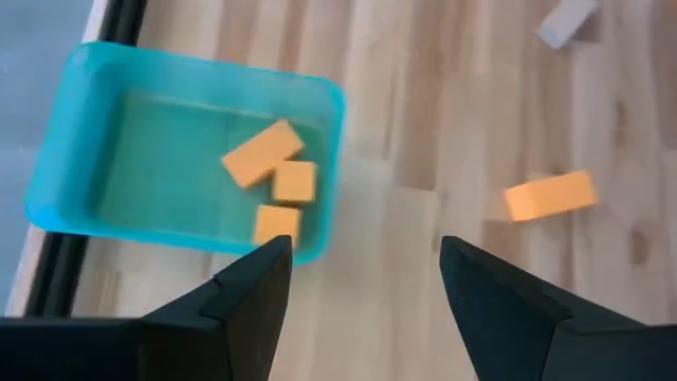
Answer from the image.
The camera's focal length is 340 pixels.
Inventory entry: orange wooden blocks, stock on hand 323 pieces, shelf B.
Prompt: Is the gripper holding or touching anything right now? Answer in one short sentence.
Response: No, the gripper's fingers are open and not holding anything.

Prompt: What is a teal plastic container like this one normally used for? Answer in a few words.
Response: Holding or sorting small items

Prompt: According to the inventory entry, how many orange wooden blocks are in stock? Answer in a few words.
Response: 323 pieces

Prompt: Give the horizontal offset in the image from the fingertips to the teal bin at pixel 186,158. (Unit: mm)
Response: left: 138

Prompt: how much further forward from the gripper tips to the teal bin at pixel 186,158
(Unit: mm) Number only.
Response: 178

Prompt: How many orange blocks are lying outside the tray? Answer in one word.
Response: One

